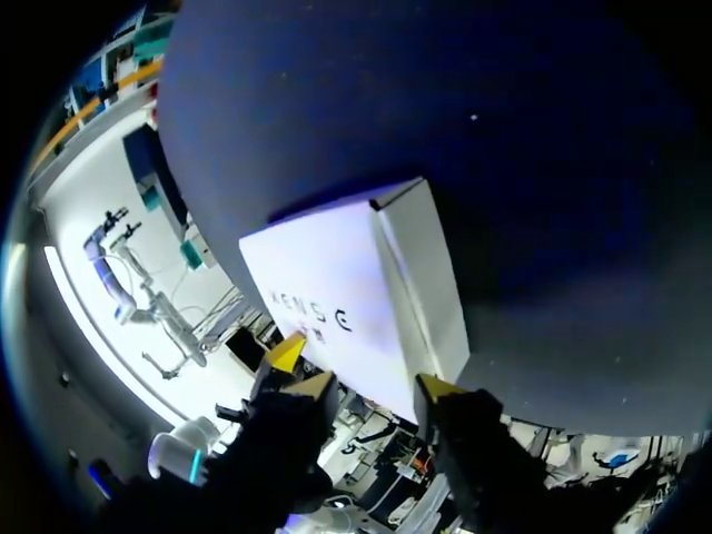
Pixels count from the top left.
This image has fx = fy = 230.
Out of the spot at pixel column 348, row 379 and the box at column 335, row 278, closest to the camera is the box at column 335, row 278.
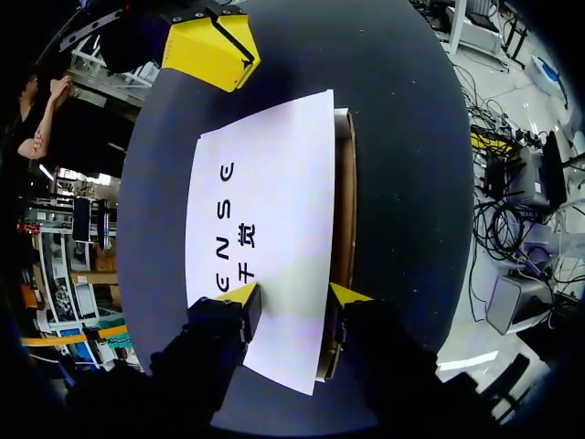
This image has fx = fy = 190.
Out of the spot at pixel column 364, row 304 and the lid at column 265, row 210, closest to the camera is the spot at pixel column 364, row 304.
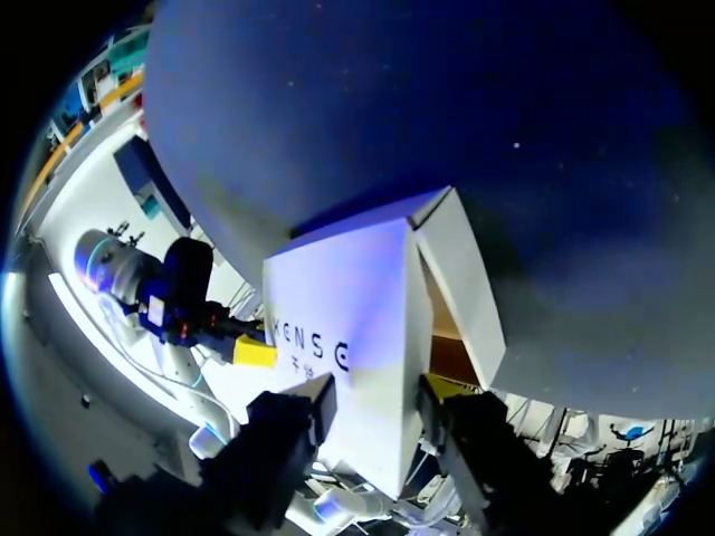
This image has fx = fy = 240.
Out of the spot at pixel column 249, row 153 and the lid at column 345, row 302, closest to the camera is the lid at column 345, row 302.
